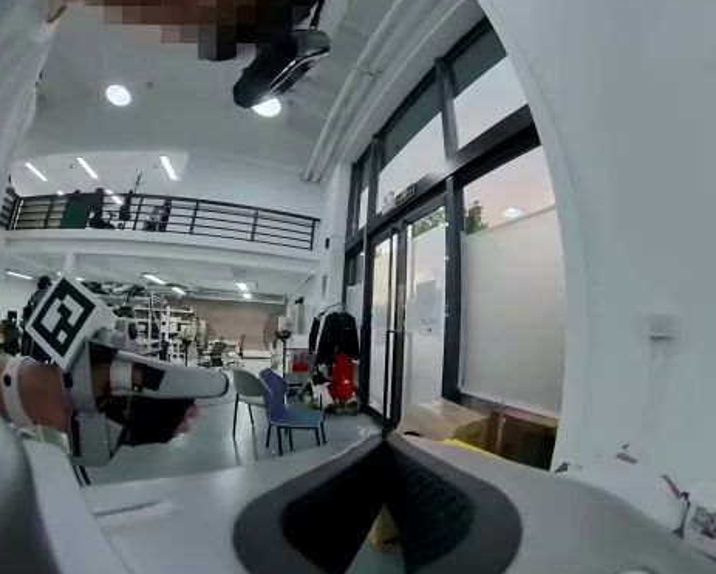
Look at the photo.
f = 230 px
The point at x=412, y=296 vs the point at x=229, y=138: is the first one nearer the camera?
Answer:
Yes
distance camera the point at x=368, y=310
[feet] Leave out the unit.
Answer:
10
For this image, determine the depth of the point at x=271, y=249. [feet] Leave out the unit.
Answer:
15
the camera and the point at x=254, y=141 less than 20 ft apart?
Answer:
Yes
State how much farther from the camera the point at x=187, y=187 is than the point at x=422, y=112. [feet] Leave out the unit.
Answer:
5
how far between the point at x=187, y=187 and the point at x=229, y=138
[feet] Leave out the unit.
Answer:
4
Between the point at x=422, y=112 and the point at x=412, y=296, how far is it? [feet] Leave out the unit.
Answer:
8
